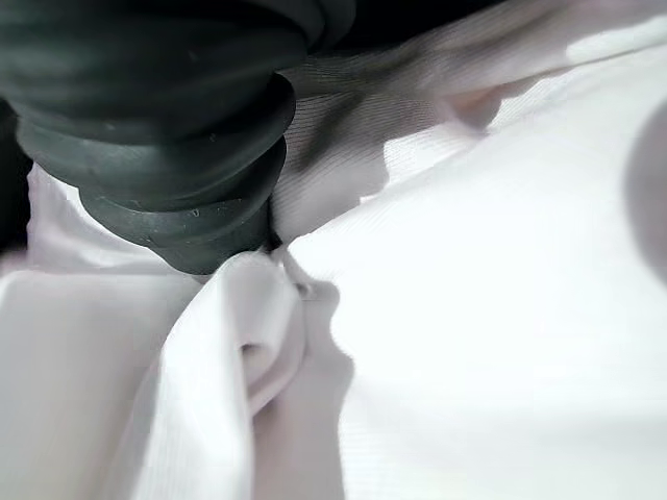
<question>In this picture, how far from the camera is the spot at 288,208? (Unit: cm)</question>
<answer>8.4</answer>
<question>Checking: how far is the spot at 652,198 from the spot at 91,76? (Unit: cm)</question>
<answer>11.6</answer>
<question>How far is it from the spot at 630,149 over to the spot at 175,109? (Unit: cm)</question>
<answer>10.1</answer>
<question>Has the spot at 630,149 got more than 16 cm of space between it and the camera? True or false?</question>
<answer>false</answer>
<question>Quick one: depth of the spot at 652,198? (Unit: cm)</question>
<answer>7.5</answer>
